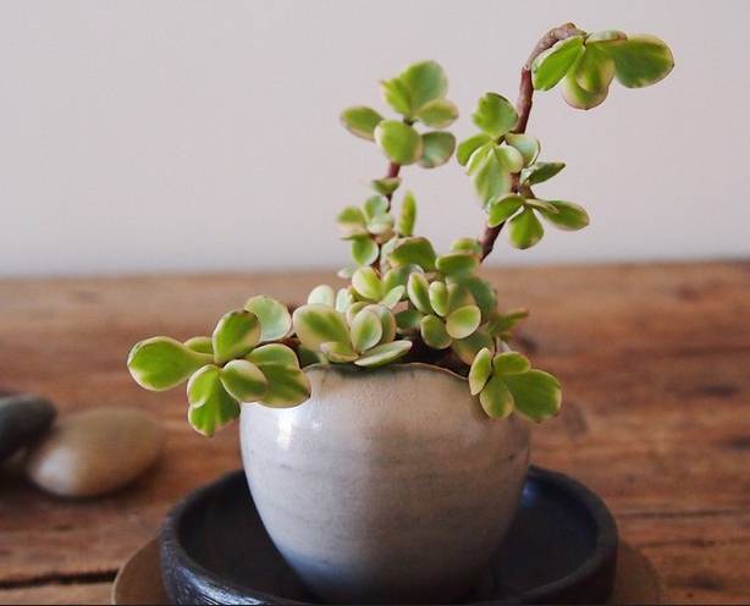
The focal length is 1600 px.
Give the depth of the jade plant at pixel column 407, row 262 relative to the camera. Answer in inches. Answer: I'd estimate 16.8in.
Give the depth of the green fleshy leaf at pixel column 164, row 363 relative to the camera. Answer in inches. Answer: I'd estimate 15.4in.
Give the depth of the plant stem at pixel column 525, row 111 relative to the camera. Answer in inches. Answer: I'd estimate 15.9in.
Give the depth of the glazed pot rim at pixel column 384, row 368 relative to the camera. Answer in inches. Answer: I'd estimate 16.1in.
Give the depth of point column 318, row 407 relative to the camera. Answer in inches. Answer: I'd estimate 16.0in.
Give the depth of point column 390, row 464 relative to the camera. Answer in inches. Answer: I'd estimate 15.9in.
